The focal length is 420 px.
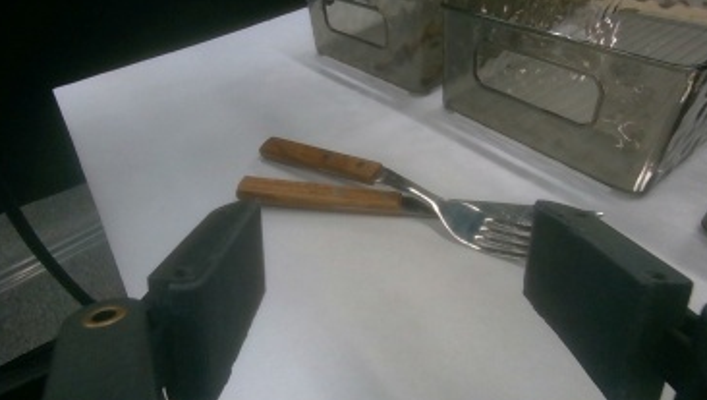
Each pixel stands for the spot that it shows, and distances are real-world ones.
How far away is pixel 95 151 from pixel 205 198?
0.423 feet

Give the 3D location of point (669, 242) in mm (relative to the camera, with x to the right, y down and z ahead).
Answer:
(155, 21, 204)

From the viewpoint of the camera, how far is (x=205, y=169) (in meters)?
0.296

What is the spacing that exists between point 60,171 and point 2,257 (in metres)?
0.294

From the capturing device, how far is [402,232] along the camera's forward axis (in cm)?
22.9

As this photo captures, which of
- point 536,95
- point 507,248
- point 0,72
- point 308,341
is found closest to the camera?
point 308,341

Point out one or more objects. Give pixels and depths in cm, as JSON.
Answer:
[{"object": "forks", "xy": [352, 167], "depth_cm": 24.6}]

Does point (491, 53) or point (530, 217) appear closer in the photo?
point (530, 217)

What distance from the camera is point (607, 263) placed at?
7.3 cm

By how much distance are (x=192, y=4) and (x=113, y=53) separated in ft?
0.834

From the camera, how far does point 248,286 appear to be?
91mm

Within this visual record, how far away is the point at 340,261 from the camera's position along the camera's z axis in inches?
8.65

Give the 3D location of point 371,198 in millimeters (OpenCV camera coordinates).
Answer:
(10, -1, 237)

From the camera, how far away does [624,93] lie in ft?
0.657

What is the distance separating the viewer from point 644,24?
15.10 inches

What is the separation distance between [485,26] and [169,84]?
304 millimetres

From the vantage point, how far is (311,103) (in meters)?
0.348
